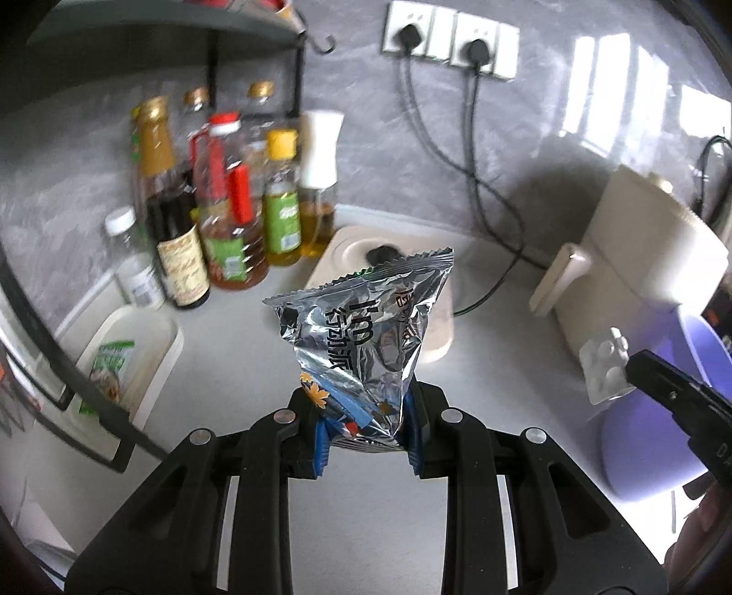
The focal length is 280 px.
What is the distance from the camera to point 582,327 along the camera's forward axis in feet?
0.945

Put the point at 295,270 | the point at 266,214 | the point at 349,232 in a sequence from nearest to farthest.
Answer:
the point at 266,214 < the point at 295,270 < the point at 349,232

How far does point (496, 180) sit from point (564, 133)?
14.1 centimetres

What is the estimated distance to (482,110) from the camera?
11.95 inches

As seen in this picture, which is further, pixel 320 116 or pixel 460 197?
pixel 460 197

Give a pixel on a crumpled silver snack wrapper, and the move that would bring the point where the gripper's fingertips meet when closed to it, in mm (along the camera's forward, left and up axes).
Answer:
[364, 339], offset (-40, 0, 20)

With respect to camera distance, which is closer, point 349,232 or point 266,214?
point 266,214

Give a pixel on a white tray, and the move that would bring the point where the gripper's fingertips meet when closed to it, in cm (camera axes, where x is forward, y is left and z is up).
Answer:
(137, 353), offset (9.5, 24.6, -2.9)

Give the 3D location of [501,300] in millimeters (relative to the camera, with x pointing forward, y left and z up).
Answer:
(381, -200, -10)

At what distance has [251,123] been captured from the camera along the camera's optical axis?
1.027 feet

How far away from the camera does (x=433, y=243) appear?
1.389 ft

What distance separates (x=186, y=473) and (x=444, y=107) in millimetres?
430

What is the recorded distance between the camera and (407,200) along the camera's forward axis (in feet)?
1.366

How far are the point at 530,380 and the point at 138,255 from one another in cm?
49.0

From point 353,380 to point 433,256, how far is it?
2.13 inches

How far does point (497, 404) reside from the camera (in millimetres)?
254

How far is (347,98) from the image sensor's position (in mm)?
329

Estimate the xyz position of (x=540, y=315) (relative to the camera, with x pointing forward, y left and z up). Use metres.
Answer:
(0.331, -0.239, -0.029)

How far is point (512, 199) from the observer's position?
37.7 cm
